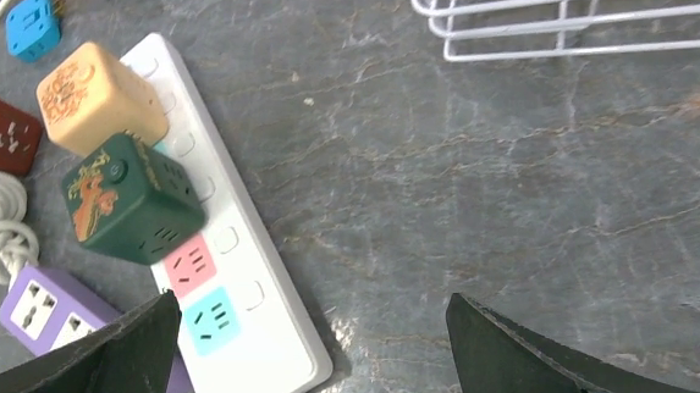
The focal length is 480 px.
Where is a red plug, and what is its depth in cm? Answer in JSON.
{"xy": [5, 134], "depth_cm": 41.6}
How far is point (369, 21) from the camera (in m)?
0.340
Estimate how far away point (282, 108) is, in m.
0.350
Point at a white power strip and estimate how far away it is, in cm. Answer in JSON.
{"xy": [254, 353], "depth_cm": 27.6}
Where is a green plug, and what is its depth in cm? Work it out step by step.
Location: (132, 201)
Edges: (91, 155), (168, 253)
Size in the image = sqrt((168 - 91)^2 + (253 - 155)^2) = 125 px
Real size: about 7.4 cm
Distance from the camera = focal length * real size / size in the image = 480 * 7.4 / 125 = 28.4 cm
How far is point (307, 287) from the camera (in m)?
0.307
